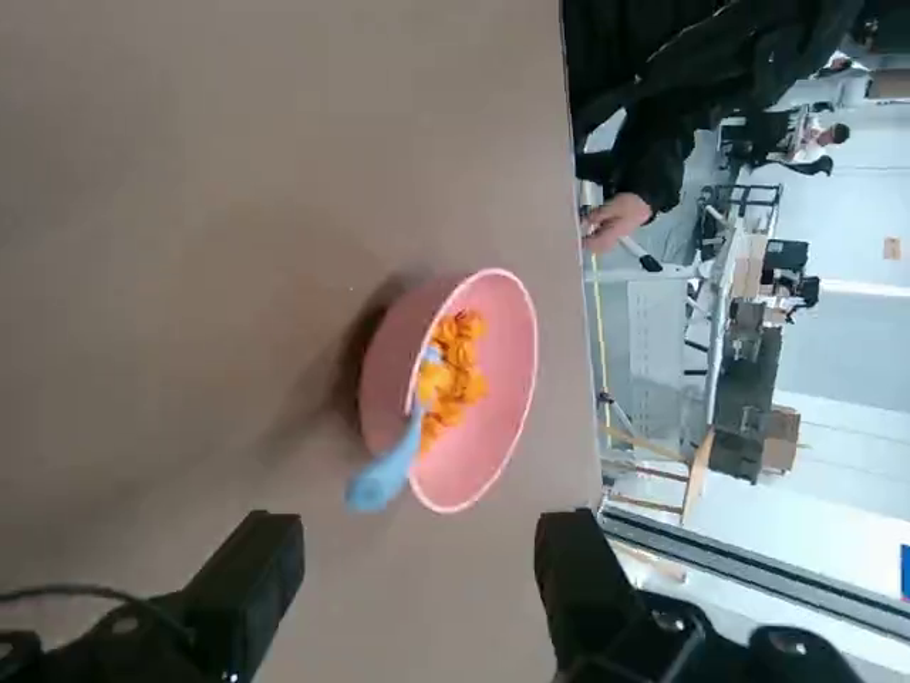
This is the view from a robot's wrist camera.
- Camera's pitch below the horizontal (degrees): 31 deg
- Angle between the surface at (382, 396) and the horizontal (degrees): 70 deg
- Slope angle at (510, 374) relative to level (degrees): 75 deg
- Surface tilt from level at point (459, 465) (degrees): 69 deg
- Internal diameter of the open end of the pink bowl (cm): 12.7 centimeters
